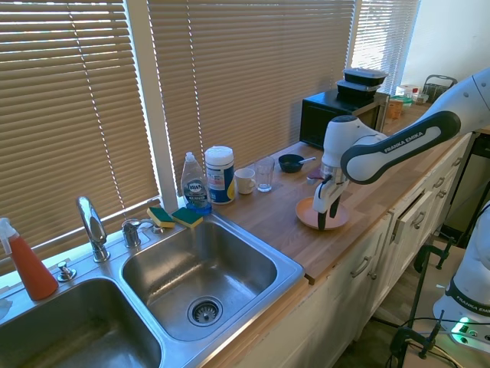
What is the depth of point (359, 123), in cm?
80.8
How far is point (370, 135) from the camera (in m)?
0.797
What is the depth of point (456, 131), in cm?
63.6
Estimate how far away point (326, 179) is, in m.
0.864
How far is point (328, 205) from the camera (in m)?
0.893
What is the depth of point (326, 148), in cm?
85.2
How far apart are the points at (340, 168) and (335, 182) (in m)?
0.052
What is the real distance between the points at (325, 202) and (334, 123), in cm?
21.7
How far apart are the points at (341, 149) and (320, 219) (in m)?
0.234
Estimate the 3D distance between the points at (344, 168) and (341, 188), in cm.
20.8
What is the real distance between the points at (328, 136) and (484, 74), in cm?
34.7
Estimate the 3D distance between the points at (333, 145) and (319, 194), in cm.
13.8
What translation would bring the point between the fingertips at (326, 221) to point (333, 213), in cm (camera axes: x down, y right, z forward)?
-2.3, 2.8, 2.0
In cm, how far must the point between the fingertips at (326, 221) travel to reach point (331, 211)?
4.2
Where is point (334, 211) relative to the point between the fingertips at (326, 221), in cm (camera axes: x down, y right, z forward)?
-2.9, 3.1, 1.4
